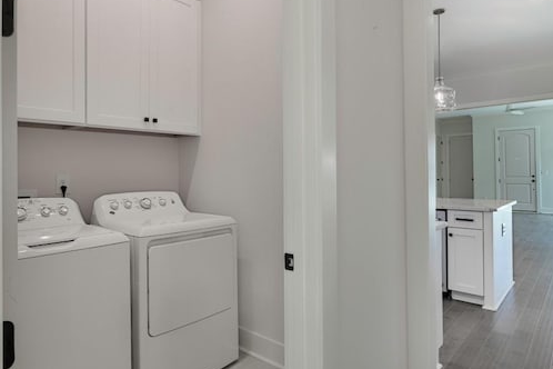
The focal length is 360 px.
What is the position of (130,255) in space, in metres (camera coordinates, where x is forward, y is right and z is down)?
(1.82, -0.74, 0.35)

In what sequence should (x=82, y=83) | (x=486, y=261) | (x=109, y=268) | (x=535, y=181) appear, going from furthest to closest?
(x=535, y=181) > (x=486, y=261) > (x=82, y=83) > (x=109, y=268)

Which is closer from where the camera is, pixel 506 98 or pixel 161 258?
pixel 161 258

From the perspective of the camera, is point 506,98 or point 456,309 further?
point 506,98

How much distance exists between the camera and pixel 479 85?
5.87 m

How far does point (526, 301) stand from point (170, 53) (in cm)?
360

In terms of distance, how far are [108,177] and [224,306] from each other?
1191mm

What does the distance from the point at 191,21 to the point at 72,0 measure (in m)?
0.79

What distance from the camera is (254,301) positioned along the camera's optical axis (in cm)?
237

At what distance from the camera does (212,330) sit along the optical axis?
6.93ft

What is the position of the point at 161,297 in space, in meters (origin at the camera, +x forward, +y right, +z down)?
(1.86, -0.59, 0.57)

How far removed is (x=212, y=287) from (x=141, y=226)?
0.55 meters

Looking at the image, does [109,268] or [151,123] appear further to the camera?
[151,123]

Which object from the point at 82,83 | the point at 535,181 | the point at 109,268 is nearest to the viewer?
the point at 109,268

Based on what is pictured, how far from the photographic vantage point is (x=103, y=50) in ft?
6.91

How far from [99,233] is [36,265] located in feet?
1.05

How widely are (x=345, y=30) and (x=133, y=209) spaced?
1.72 m

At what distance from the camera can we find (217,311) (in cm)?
214

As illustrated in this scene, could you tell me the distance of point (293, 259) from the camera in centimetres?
113

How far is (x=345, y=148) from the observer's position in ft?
4.09

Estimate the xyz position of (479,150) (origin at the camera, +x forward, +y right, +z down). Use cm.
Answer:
(950, 540, -91)

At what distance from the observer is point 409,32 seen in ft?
4.95

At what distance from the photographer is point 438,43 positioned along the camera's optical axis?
4.70 meters
